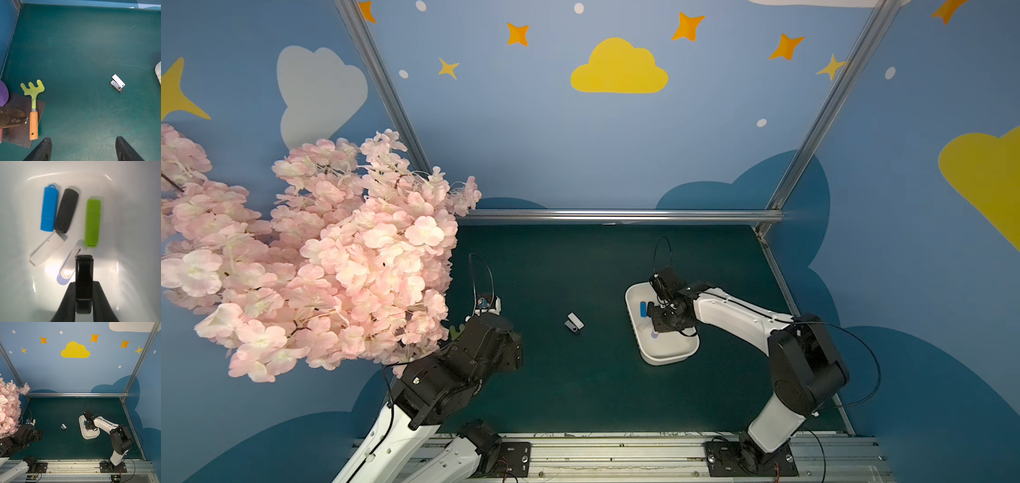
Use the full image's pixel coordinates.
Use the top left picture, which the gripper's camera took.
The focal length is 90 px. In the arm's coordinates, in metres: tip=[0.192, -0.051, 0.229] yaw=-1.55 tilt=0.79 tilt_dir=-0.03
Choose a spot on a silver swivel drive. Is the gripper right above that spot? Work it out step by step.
Silver swivel drive: at (115, 85)
Spot straight below the gripper: (81, 121)
Error right in the image ~ 0.125 m
Error up in the image ~ 0.116 m
Image right, in the arm's axes = (cos(yaw), sin(yaw)) = (cos(-1.55), sin(-1.55)) = (0.021, -1.000)
Image up, in the arm's axes = (-sin(yaw), cos(yaw)) = (1.000, 0.021)
Move = error right * image right + error up * image up = 0.125 * (0.021, -1.000) + 0.116 * (1.000, 0.021) = (0.119, -0.123) m
Target = tip + move = (0.192, -0.051) + (0.119, -0.123) = (0.311, -0.174) m
Length of the move = sqrt(0.119**2 + (-0.123)**2) = 0.171 m
Lined up (within 0.02 m)? 0.171 >= 0.02, so no
